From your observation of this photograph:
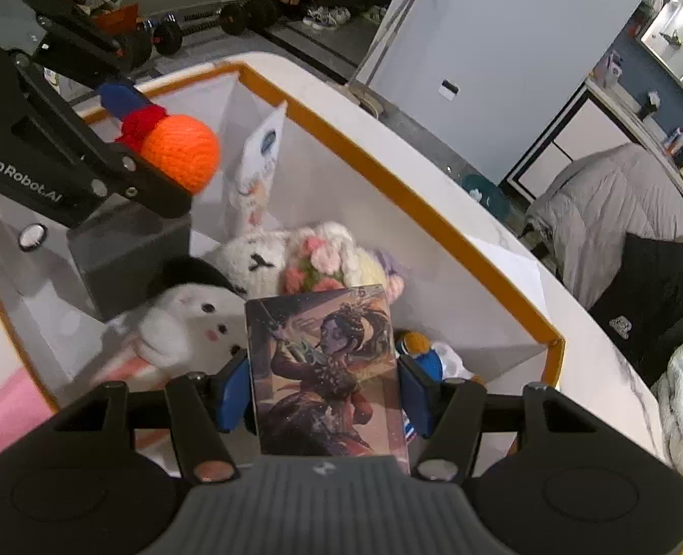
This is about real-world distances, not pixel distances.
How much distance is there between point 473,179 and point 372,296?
1.784 m

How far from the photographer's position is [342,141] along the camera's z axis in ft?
0.756

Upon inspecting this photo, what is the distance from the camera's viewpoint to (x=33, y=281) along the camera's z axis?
209 mm

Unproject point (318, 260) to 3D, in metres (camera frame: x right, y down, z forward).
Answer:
(-0.014, -0.010, 0.223)

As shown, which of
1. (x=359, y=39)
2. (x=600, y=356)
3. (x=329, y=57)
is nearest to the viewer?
(x=600, y=356)

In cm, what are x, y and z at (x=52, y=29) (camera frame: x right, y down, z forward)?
(-12.5, -10.8, 10.2)

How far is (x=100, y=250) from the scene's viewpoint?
173mm

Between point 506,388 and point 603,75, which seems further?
point 603,75

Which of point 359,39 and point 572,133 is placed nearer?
point 572,133

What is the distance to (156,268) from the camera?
213mm

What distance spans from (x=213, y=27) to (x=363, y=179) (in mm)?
2250

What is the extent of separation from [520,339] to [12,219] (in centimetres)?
32.5

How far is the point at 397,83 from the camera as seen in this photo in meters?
1.707

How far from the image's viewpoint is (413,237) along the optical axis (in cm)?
23.9

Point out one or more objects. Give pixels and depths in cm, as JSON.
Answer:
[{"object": "picture card", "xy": [326, 370], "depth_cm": 12.6}]

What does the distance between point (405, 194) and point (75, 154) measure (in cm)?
17.9

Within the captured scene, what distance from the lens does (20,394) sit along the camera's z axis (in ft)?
0.535

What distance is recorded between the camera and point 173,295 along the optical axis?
193 mm
